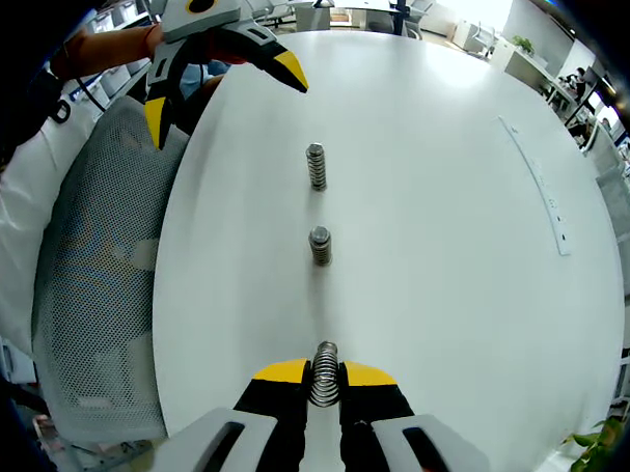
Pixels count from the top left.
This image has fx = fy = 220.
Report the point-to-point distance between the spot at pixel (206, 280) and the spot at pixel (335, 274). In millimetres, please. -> 129
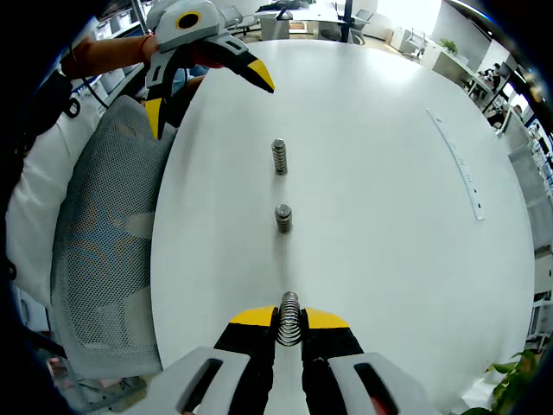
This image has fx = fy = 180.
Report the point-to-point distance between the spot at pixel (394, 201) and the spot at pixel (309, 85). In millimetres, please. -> 290
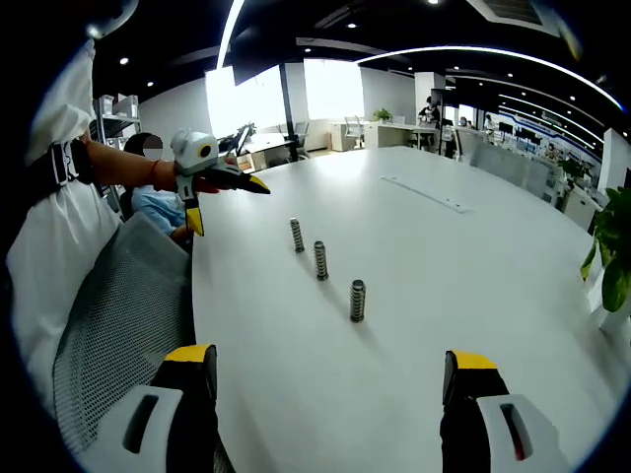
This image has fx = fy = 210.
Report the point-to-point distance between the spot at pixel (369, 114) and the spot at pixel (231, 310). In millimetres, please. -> 5543
